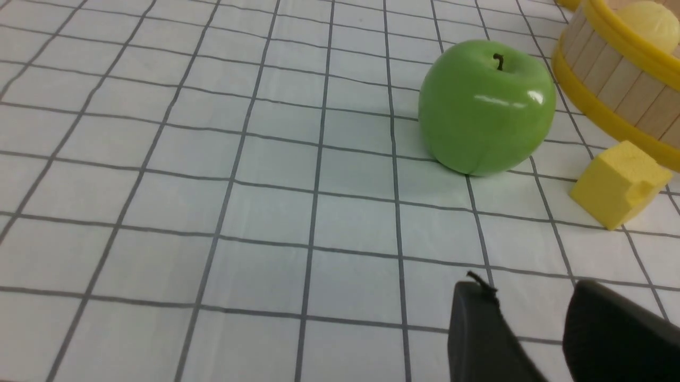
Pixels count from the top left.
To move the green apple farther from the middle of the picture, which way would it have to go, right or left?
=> right
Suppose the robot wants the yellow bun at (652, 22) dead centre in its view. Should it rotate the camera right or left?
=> right
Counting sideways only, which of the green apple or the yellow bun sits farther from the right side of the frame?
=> the green apple
